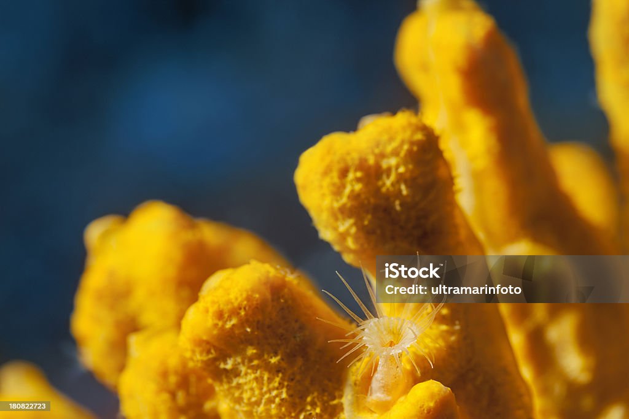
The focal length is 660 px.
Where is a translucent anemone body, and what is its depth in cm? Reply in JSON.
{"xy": [387, 346], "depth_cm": 6.2}
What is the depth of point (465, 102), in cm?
7.6
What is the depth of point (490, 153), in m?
0.075
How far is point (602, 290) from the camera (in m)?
0.077
